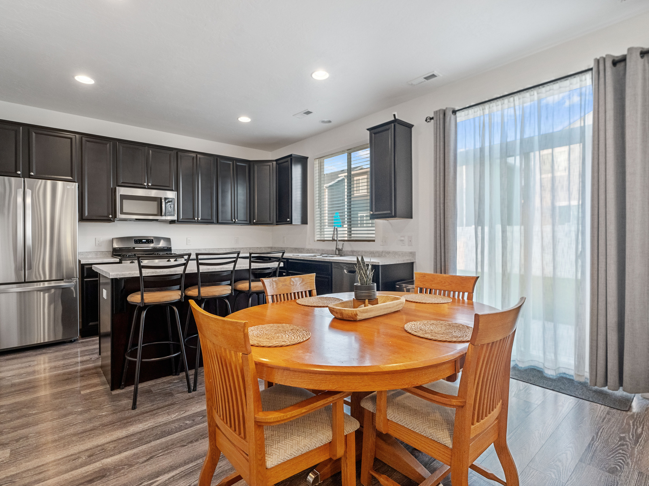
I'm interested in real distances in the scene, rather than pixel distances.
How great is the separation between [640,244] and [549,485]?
1.73m

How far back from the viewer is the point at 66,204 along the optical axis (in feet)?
11.8

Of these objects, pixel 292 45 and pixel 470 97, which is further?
pixel 470 97

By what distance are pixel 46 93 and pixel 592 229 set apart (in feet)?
17.0

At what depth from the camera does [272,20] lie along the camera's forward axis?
2421 mm

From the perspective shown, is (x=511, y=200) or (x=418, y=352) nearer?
(x=418, y=352)

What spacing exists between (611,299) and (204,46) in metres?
3.57

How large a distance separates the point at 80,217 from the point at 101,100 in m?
1.38

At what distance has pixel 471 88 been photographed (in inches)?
133

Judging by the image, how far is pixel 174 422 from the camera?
2071mm

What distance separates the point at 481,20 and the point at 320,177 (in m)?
3.02

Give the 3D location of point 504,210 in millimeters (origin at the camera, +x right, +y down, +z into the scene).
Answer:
(1581, -290, 3084)

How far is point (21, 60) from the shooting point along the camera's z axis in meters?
2.82

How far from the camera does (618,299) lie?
2.48 metres

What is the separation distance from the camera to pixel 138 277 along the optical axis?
2533 mm

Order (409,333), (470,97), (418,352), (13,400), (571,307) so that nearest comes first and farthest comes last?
(418,352)
(409,333)
(13,400)
(571,307)
(470,97)

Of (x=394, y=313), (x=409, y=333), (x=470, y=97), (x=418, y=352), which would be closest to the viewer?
(x=418, y=352)

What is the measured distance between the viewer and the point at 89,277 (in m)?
3.87

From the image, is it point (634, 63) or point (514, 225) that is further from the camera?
point (514, 225)

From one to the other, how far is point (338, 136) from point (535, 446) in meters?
4.02

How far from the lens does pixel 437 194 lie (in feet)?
11.6

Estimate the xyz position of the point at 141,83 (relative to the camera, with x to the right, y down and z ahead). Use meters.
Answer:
(-1.82, -1.59, 3.29)

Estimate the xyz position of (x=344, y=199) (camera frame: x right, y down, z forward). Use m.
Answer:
(0.27, -0.62, 4.82)
